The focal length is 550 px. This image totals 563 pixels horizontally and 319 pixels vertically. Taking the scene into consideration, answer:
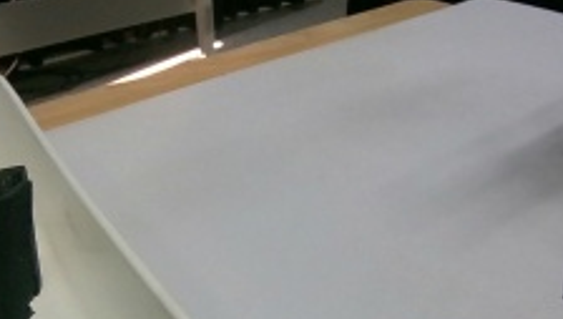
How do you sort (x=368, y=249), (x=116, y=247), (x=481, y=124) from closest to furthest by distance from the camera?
(x=116, y=247), (x=368, y=249), (x=481, y=124)

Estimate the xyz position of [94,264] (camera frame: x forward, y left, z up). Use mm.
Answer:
(208, 73, -41)

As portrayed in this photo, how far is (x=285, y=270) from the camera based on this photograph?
11.57 inches

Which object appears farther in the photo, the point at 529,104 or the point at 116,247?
the point at 529,104

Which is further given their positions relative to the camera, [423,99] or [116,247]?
[423,99]

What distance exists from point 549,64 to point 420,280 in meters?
0.342

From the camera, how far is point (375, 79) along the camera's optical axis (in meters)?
0.509

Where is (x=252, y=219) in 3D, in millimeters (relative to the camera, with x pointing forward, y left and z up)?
(331, 18, -37)

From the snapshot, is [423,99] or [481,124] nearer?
[481,124]

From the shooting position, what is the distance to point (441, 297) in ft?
0.909

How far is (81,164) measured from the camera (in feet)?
1.262

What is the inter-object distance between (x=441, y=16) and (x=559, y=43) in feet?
0.451

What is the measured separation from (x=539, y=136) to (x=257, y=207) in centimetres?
22.4

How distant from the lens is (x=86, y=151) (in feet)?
1.316

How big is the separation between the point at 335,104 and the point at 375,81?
61mm

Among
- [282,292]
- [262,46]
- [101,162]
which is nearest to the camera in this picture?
[282,292]

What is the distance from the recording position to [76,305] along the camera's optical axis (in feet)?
0.867

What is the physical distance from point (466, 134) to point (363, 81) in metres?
0.117

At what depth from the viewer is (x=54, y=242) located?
285 mm

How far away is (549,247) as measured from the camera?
0.311 meters

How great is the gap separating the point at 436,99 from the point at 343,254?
0.218 meters

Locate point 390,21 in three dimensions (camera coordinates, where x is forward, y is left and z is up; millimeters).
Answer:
(686, -134, 170)

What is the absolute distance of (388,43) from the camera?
1.918ft
